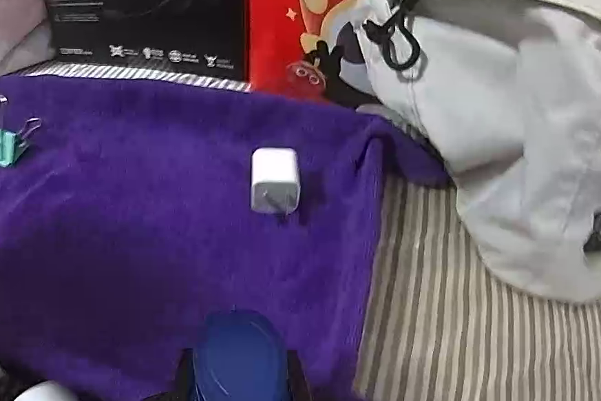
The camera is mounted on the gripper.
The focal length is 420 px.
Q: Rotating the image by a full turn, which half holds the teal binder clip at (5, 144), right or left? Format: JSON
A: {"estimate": "left"}
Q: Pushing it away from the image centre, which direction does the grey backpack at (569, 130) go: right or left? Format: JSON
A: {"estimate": "right"}
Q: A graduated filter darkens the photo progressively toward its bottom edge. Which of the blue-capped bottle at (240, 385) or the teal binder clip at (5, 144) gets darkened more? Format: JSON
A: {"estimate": "the blue-capped bottle"}
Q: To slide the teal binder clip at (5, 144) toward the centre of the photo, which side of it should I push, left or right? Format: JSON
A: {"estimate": "left"}
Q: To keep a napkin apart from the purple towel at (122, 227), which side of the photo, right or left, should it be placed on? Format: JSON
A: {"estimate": "right"}
